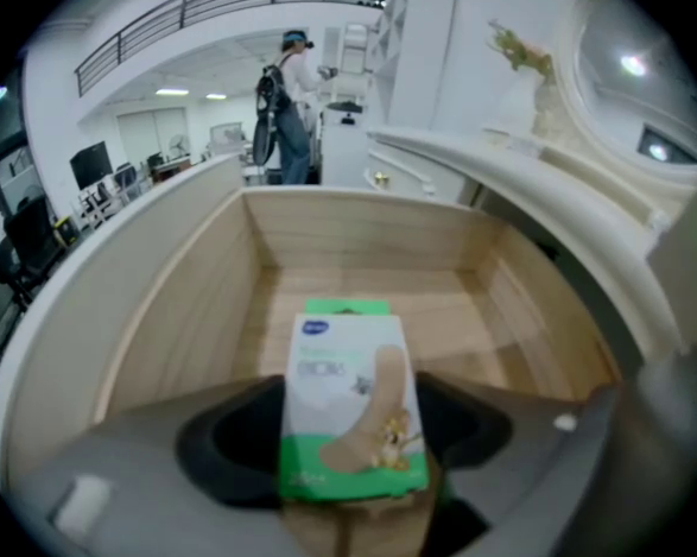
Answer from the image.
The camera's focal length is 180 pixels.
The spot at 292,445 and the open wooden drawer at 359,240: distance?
6.0 inches

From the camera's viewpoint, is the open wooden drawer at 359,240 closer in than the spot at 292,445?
no

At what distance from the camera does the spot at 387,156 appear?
12.0 inches

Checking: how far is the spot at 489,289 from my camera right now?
6.9 inches

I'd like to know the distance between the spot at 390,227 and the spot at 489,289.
5.5 inches

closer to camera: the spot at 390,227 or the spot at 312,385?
the spot at 312,385

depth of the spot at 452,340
5.2 inches

